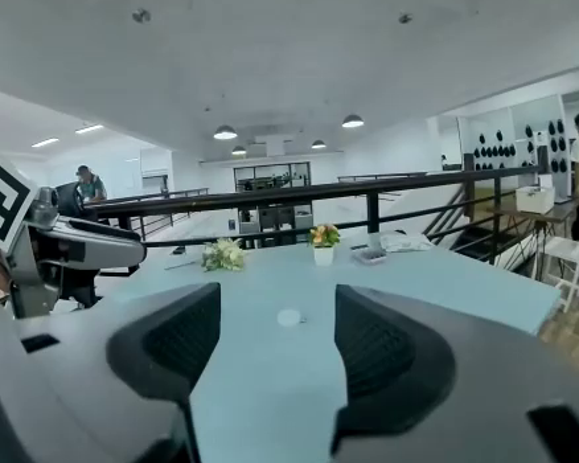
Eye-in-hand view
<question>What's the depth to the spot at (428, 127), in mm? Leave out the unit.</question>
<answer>3495</answer>
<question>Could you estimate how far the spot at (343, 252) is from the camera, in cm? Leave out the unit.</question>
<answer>80.5</answer>
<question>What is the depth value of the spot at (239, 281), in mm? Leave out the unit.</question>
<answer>632</answer>
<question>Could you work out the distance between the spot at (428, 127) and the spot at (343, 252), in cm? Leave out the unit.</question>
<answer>450.3</answer>
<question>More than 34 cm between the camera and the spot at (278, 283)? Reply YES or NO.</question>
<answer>YES</answer>
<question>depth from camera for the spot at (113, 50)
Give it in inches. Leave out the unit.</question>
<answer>55.6</answer>
